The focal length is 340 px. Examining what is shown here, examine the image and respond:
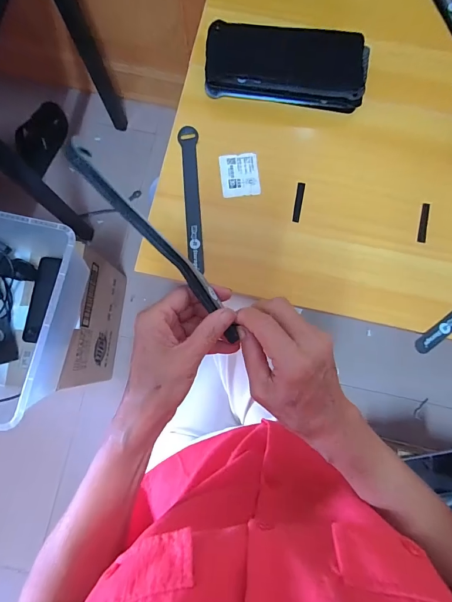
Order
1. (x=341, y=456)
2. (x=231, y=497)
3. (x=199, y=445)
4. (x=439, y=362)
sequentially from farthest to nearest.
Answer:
1. (x=439, y=362)
2. (x=199, y=445)
3. (x=231, y=497)
4. (x=341, y=456)

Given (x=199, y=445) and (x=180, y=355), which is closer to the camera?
(x=180, y=355)

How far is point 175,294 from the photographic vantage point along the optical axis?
10.69 inches

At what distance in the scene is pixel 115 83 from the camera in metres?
0.951

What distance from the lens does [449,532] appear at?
0.276 m

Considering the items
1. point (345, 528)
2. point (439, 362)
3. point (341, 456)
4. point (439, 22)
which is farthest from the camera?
point (439, 362)

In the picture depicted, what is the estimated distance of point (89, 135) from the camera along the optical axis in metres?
1.020

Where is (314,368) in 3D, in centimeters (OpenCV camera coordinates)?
(6.1, 4.7, 23.4)

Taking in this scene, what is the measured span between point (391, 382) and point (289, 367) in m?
0.811

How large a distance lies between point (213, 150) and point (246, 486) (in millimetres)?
404

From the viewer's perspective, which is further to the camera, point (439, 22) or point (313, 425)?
point (439, 22)

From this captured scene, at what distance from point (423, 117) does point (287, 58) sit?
0.689ft

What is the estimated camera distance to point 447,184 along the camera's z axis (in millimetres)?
442

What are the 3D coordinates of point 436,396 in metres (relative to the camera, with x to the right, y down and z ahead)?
(0.563, 0.255, 0.900)

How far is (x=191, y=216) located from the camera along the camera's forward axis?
1.407 feet

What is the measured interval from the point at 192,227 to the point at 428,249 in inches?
11.71

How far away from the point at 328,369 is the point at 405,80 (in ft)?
1.579

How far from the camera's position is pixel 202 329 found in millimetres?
259

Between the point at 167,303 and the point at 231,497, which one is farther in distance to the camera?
the point at 231,497

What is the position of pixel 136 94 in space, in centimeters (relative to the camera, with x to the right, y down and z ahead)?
(-26.4, -60.8, 99.2)

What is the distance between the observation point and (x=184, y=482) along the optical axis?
0.362 m

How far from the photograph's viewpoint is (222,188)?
0.435 meters
